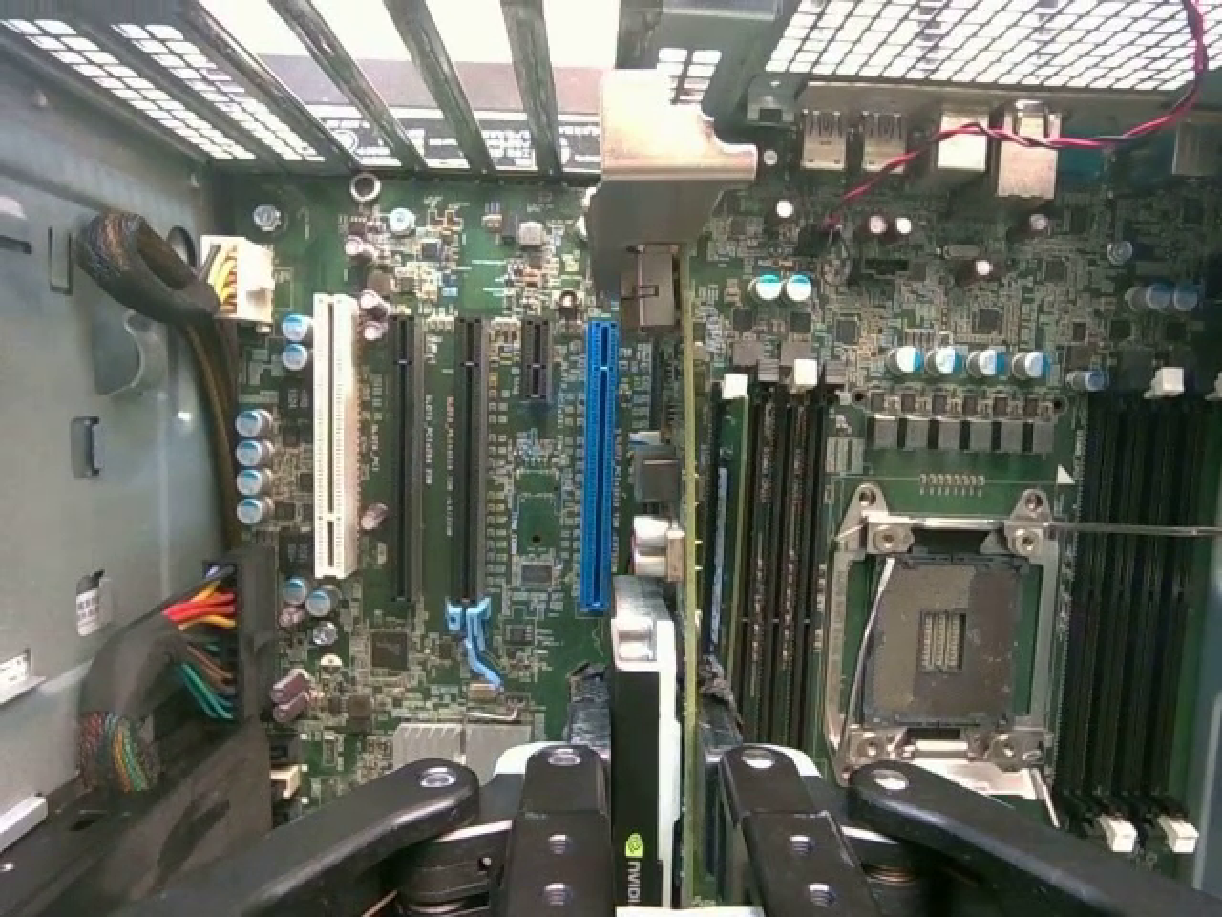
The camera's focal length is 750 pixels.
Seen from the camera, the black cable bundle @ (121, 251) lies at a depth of 172 mm.
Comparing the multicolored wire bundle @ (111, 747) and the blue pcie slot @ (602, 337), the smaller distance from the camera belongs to the multicolored wire bundle.
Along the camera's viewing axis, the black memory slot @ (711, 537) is 242 mm out.
